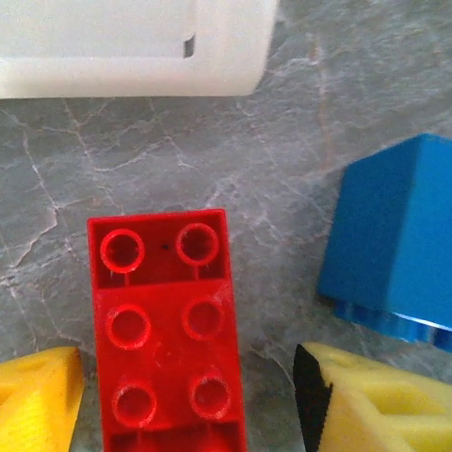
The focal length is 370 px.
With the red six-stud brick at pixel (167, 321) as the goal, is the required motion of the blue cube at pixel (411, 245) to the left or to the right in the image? left
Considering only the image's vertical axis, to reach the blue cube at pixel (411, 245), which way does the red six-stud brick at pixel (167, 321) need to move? up
